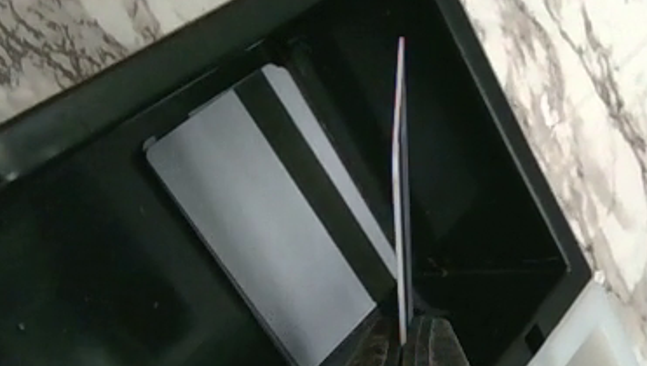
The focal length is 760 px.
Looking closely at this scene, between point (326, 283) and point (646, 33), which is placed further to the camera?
point (646, 33)

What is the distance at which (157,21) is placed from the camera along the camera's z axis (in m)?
0.24

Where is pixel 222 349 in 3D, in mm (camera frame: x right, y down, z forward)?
(-30, 51, 233)

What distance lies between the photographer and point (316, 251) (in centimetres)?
25.3

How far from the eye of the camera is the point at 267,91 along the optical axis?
24.7 cm

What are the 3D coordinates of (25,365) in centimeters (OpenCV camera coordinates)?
(-7.5, 4.7, 20.3)

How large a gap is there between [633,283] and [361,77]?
0.21 metres

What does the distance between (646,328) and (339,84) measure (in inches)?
8.93

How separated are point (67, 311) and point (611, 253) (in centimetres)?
25.5

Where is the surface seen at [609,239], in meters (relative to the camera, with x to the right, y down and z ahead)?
(0.141, 0.028, 0.357)

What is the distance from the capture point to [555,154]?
340 mm

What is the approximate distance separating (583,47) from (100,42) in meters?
0.23

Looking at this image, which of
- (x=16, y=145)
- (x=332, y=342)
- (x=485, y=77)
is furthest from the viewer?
(x=332, y=342)

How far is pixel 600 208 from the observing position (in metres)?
0.36

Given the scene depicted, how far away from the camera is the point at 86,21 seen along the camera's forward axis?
227 millimetres

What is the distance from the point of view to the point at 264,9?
0.17 metres

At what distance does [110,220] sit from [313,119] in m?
0.07

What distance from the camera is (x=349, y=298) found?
25.8cm

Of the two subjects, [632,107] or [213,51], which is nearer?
[213,51]

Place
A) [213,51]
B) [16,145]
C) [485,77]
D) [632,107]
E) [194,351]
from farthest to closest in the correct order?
[632,107]
[194,351]
[485,77]
[213,51]
[16,145]

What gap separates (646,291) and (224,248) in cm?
24.2

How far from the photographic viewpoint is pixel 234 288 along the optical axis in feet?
0.78

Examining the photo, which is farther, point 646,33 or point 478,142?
point 646,33
